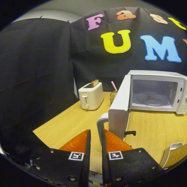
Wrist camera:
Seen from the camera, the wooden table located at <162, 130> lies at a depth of 0.258 m.
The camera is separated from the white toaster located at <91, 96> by 0.542 m.
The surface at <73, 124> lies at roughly 0.448 m from the camera.
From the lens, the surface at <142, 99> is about 0.493 m away.
